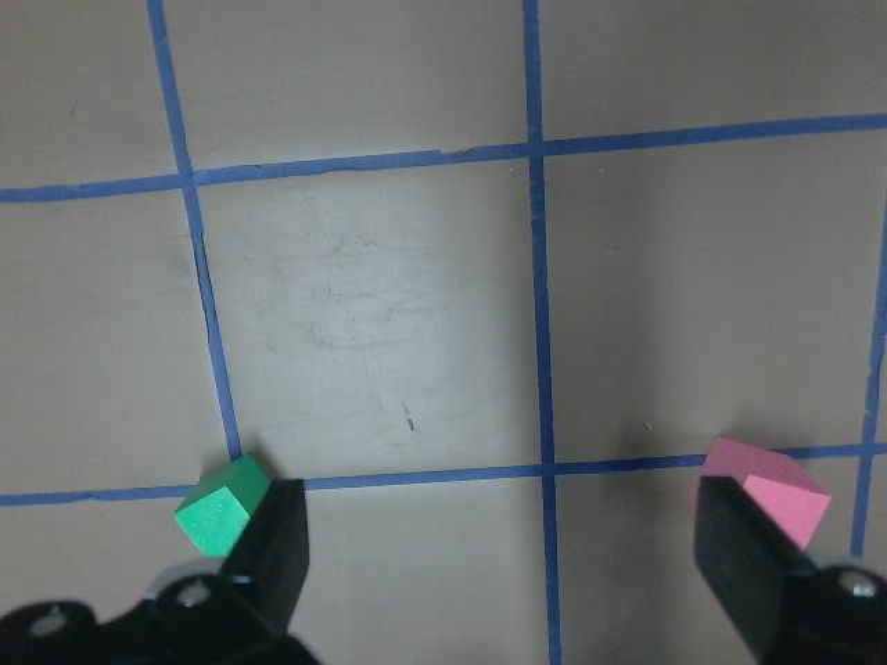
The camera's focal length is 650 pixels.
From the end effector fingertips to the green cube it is 35.6 cm.
